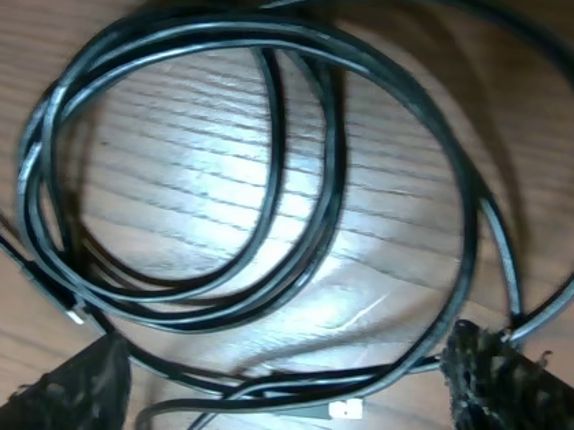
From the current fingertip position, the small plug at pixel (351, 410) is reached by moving 0.032 meters to the right, 0.084 meters down and 0.062 meters forward.
